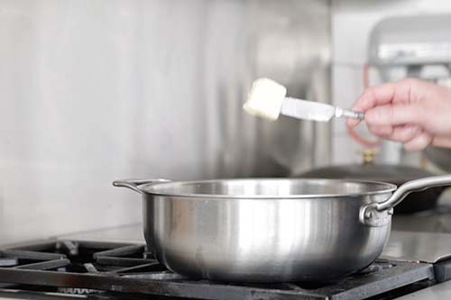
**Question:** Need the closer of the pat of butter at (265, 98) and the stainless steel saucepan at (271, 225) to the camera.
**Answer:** The stainless steel saucepan

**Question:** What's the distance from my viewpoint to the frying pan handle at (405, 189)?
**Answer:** 132 cm

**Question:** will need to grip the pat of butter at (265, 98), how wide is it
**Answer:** 4 cm

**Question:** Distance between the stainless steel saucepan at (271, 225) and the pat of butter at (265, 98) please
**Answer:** 23 cm

